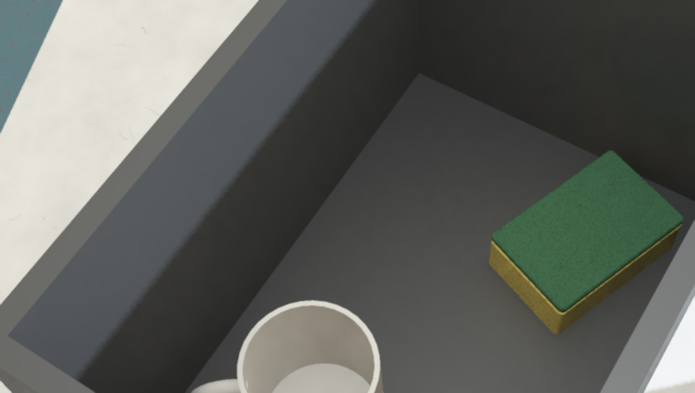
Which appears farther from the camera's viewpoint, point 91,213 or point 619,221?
point 619,221

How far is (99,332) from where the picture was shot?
55.4 cm

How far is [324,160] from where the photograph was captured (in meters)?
0.719

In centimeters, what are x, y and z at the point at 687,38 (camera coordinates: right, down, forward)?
(19.4, -9.0, 61.8)

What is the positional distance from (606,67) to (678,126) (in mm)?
60

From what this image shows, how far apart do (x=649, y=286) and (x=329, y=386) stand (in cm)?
21.9

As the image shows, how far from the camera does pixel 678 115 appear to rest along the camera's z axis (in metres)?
0.675

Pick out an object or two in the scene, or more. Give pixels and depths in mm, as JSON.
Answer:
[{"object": "sponge", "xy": [583, 241], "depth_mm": 682}]

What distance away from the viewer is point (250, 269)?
2.274ft

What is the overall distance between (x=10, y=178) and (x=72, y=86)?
88 millimetres

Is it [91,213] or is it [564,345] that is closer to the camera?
[91,213]

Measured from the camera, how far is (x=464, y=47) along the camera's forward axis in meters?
0.748

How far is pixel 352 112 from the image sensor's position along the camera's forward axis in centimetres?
72.5

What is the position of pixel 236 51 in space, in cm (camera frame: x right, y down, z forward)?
(-5.7, -7.4, 55.2)

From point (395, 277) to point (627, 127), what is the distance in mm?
183

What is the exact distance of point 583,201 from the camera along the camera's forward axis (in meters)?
0.696

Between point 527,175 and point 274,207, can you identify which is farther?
point 527,175

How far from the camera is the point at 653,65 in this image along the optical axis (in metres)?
0.652
